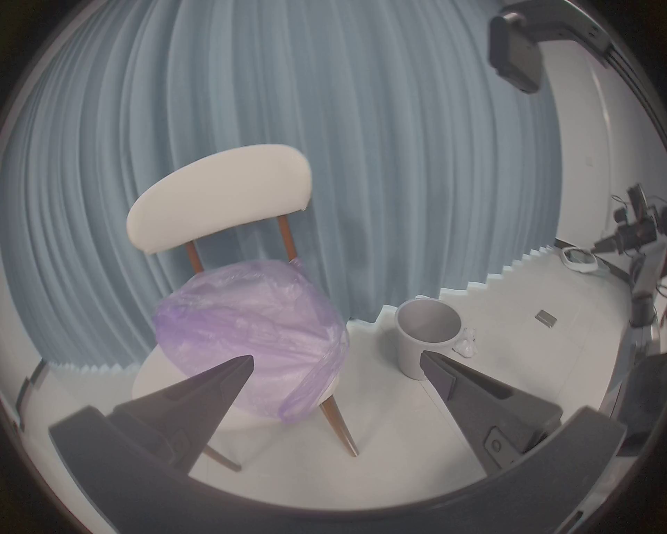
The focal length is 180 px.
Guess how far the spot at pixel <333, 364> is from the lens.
23.7 cm
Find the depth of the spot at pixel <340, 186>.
61.2 cm
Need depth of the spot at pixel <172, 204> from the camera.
35.8 cm
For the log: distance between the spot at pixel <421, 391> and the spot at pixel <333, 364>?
51.7 cm
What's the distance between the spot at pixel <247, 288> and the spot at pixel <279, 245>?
27.5 cm
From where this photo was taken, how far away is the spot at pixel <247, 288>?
33.4 cm
